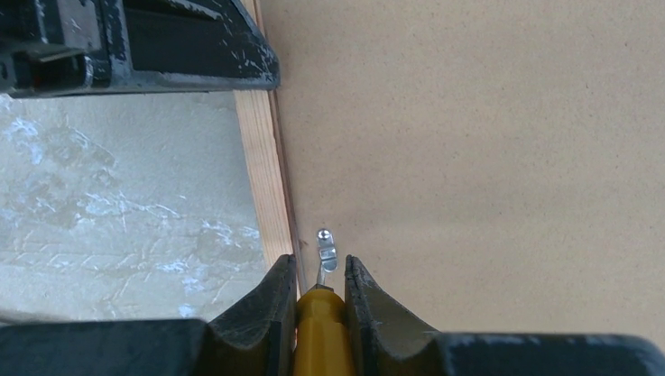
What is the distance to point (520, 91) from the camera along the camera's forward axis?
184 mm

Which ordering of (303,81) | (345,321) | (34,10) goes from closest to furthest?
1. (34,10)
2. (345,321)
3. (303,81)

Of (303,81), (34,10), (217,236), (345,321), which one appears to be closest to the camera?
(34,10)

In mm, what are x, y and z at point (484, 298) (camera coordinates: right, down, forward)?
(84, 61, 215)

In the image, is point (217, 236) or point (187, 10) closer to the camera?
point (187, 10)

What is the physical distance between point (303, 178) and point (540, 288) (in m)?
0.15

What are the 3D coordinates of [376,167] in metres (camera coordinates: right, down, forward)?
(0.021, -0.010, 0.188)

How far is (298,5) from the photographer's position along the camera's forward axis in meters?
0.17

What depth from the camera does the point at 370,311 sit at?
89mm

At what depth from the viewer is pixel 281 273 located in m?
0.12

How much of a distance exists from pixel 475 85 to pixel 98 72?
152 mm

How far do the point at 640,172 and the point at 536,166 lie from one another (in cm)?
5.8

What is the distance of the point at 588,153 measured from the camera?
196mm

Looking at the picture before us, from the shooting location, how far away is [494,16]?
17.4cm

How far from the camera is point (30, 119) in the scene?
0.18 meters

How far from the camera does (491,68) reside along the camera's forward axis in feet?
0.59

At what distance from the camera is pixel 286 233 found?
7.44 inches

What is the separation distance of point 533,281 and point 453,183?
77 mm

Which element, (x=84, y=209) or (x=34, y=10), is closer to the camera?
(x=34, y=10)

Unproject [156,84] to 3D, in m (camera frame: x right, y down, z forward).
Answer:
(-0.048, -0.028, 0.107)

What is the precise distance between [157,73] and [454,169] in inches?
5.45

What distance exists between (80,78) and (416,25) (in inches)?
5.26
